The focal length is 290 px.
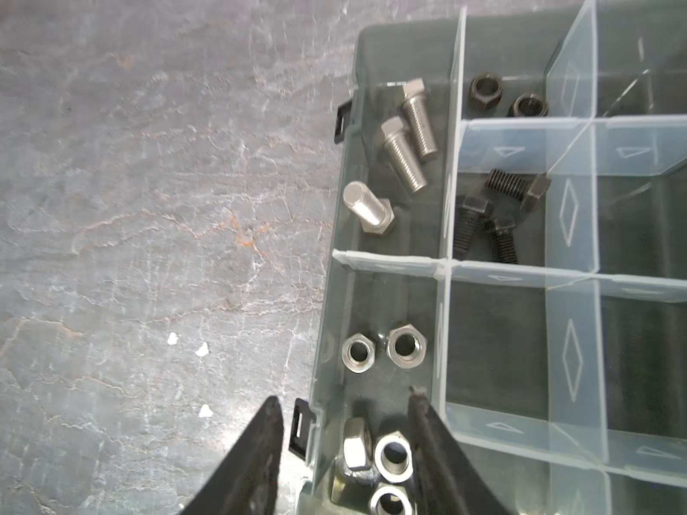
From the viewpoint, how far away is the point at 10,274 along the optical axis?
283 mm

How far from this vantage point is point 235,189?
24.7 cm

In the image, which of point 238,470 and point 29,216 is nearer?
point 238,470

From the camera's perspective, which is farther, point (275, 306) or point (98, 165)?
point (98, 165)

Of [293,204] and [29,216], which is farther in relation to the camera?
[29,216]

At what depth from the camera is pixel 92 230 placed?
0.892 feet

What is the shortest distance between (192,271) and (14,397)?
19.6 cm

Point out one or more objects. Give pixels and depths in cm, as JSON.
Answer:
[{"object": "containers", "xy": [509, 339], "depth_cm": 18.2}, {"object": "organizer box", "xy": [329, 312], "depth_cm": 16.8}]

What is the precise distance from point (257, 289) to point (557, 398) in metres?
0.20

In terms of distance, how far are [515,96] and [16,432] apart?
47.5 centimetres

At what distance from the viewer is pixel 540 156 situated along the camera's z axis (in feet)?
0.57

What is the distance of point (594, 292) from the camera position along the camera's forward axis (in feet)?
0.43

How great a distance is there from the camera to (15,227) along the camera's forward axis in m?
0.29

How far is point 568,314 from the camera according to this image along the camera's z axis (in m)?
0.15

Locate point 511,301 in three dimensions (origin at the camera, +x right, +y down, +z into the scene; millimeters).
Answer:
(105, 26, 186)

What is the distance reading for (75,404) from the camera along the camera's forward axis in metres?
0.24

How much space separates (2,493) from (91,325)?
5.48 inches

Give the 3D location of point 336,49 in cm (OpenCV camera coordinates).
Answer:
(-0.6, -17.0, 25.1)
